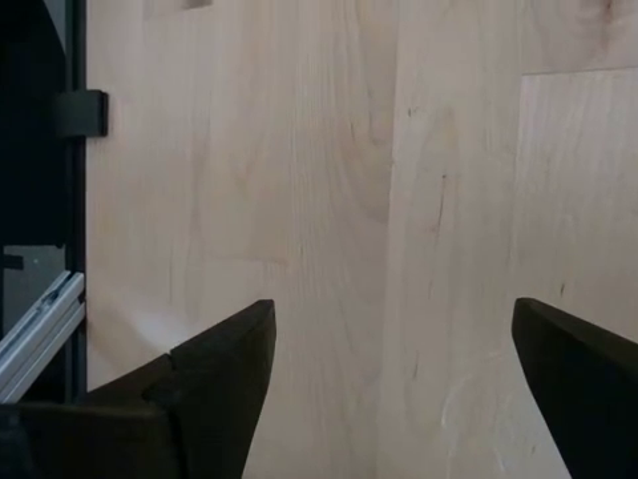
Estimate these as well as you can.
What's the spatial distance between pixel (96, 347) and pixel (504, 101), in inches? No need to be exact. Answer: About 10 in, straight-line.
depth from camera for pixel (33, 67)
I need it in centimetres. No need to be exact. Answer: 27 cm or so.
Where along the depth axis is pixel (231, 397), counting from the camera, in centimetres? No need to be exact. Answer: Its depth is about 8 cm.
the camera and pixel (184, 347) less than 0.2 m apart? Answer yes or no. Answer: yes
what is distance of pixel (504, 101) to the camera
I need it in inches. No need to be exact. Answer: The camera is 6 in from pixel (504, 101).
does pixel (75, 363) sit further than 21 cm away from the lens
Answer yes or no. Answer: yes
